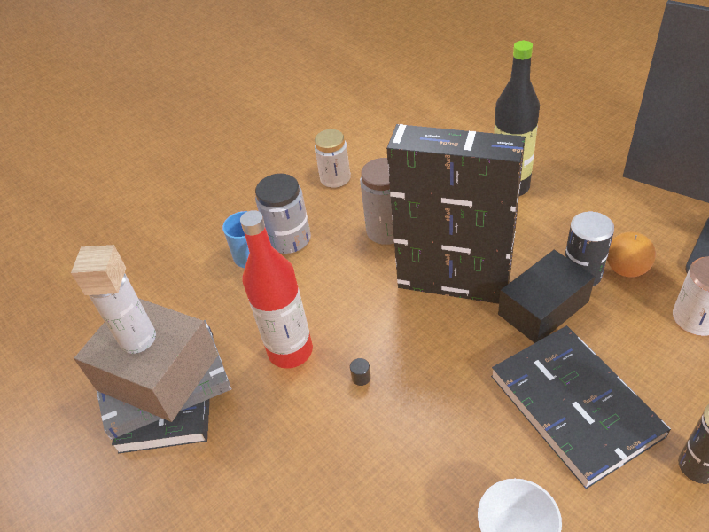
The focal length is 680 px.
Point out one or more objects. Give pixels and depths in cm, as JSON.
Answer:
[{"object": "jar", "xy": [377, 201], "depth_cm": 117.2}, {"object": "box", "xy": [454, 209], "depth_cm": 100.7}, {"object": "bottle", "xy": [274, 297], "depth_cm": 96.3}, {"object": "block", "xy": [98, 269], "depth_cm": 83.4}]

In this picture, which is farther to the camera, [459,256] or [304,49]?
[304,49]

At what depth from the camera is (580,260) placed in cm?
109.3

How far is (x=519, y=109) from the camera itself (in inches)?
45.80

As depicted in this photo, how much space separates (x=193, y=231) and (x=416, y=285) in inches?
18.35

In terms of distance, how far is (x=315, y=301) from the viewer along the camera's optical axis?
1182mm

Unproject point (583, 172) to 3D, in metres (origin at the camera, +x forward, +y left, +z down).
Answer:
(1.333, -0.450, -0.184)

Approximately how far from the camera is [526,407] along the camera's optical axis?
0.978 m

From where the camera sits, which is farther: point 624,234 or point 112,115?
point 112,115

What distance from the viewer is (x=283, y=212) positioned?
46.56 inches

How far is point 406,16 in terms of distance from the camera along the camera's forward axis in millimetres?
1808

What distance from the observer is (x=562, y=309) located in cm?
106.3

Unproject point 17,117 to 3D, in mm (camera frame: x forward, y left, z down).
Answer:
(1669, 830, -365)

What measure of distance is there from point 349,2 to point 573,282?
3.858ft

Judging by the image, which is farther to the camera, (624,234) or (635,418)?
(624,234)

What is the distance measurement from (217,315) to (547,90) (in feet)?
2.929

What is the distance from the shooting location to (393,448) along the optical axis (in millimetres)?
984

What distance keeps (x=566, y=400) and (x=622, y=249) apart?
0.288 metres
